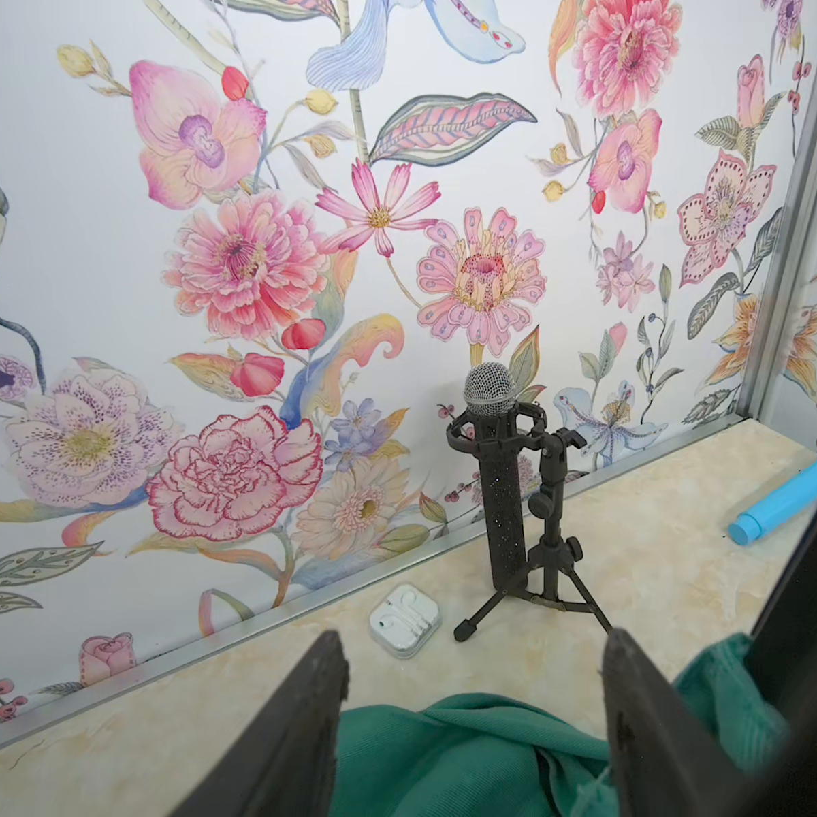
distance from fingertips to the small tripod, in inches?

13.6

